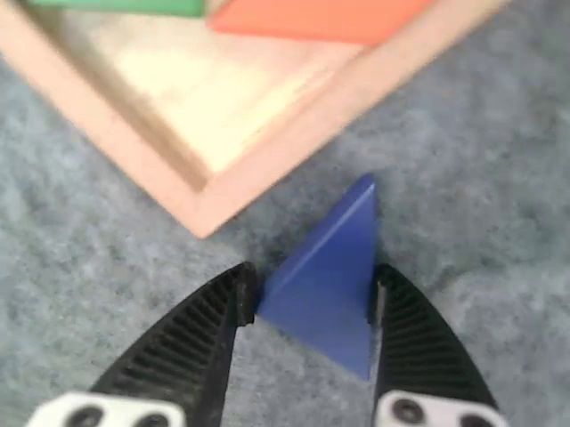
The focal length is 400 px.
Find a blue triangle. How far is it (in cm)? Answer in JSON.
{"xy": [317, 294], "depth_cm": 11.6}
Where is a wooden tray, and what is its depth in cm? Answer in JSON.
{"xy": [205, 115], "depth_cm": 10.1}
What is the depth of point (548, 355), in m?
0.14
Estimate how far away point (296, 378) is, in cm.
14.3
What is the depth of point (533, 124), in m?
0.11
